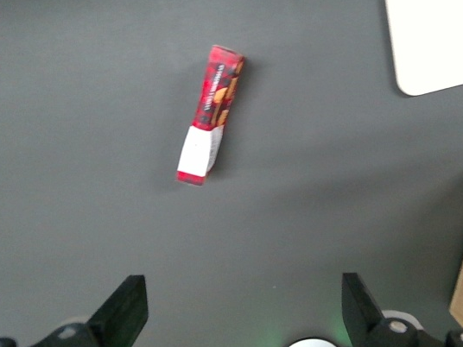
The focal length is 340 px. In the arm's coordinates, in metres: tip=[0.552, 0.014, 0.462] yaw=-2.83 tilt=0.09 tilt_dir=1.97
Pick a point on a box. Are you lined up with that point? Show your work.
Box: at (211, 114)
Going straight down, the gripper lands at: (256, 133)
Gap right in the image: about -0.067 m
Gap up in the image: about 0.042 m
Image right, in the arm's axes = (cos(yaw), sin(yaw)) = (cos(-2.83), sin(-2.83)) = (-0.952, -0.307)
Image up, in the arm's axes = (-sin(yaw), cos(yaw)) = (0.307, -0.952)
Move = gap right * image right + gap up * image up = -0.067 * (-0.952, -0.307) + 0.042 * (0.307, -0.952) = (0.077, -0.019) m
Goal = tip + move = (0.552, 0.014) + (0.077, -0.019) = (0.629, -0.005) m
Distance to move = sqrt(0.077^2 + (-0.019)^2) = 0.079 m
Lined up (within 0.02 m)? 0.079 >= 0.02, so no
